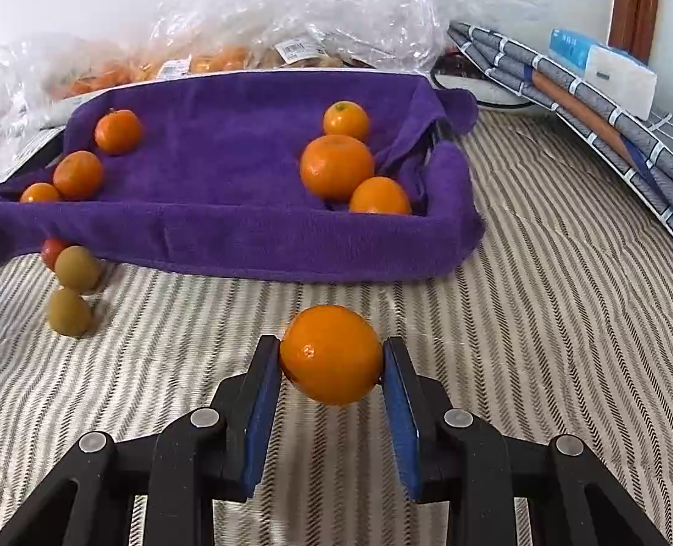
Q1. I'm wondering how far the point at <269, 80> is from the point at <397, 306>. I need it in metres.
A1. 0.247 meters

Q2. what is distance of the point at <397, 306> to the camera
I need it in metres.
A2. 0.170 meters

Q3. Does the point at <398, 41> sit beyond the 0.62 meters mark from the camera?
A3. no

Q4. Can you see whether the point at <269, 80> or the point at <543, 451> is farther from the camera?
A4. the point at <269, 80>

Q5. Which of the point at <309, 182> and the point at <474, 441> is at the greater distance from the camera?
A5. the point at <309, 182>

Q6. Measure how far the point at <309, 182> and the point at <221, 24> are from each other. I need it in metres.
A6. 0.347 meters

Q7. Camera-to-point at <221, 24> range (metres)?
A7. 0.382 meters

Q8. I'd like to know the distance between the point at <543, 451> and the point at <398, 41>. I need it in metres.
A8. 0.354 meters

